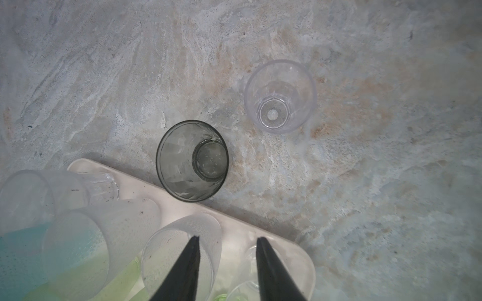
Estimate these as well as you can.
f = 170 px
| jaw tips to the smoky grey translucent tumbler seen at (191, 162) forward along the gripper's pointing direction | 143 mm |
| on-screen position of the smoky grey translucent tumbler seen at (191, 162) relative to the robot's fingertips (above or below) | above |
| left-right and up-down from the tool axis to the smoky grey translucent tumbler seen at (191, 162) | 49 mm left, 33 mm down |
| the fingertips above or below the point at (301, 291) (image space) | above |
